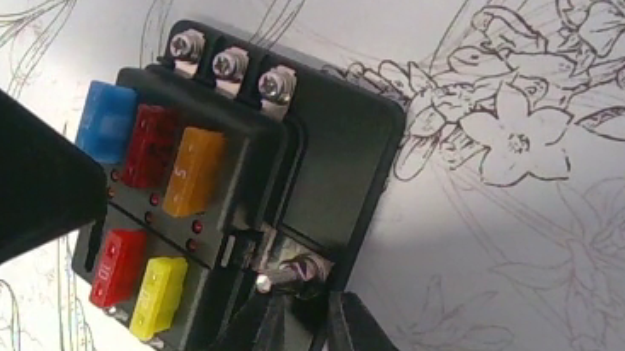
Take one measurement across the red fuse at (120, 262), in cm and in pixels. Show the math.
Actual size ~ 1.9 cm
Opposite edges: (109, 305), (130, 230)
Apparent size = sqrt((130 - 109)**2 + (305 - 230)**2) = 78 px
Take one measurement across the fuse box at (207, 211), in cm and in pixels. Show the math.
Actual size ~ 7.7 cm
Opposite edges: (155, 349), (270, 51)
Apparent size = sqrt((270 - 155)**2 + (349 - 51)**2) = 319 px
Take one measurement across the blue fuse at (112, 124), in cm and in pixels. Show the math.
Actual size ~ 1.1 cm
Opposite edges: (82, 117), (132, 129)
Apparent size = sqrt((132 - 82)**2 + (129 - 117)**2) = 51 px
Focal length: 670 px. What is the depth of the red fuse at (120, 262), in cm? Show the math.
Distance = focal length * actual size / apparent size = 670 * 1.9 / 78 = 16.3 cm
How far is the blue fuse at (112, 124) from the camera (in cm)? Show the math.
Distance = focal length * actual size / apparent size = 670 * 1.1 / 51 = 14.5 cm
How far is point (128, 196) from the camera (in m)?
0.163
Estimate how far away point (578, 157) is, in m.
0.124
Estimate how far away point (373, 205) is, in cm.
14.7
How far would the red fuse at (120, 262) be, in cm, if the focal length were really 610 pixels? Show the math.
Distance = focal length * actual size / apparent size = 610 * 1.9 / 78 = 14.9 cm
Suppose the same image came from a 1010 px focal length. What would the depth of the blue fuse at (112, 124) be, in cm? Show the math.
Distance = focal length * actual size / apparent size = 1010 * 1.1 / 51 = 21.8 cm
